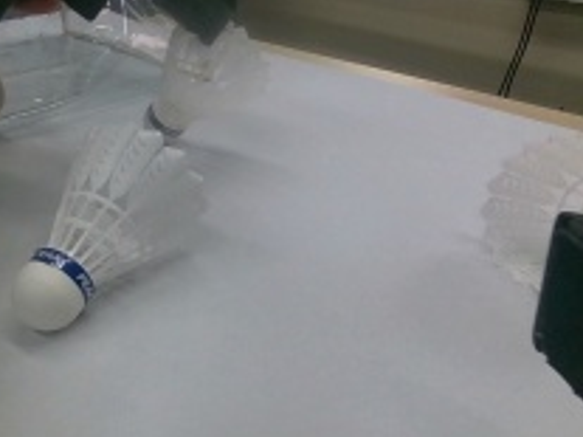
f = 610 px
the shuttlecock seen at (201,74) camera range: 330 mm
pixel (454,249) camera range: 287 mm
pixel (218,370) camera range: 203 mm
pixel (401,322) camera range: 237 mm
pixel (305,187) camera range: 327 mm
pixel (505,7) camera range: 1489 mm
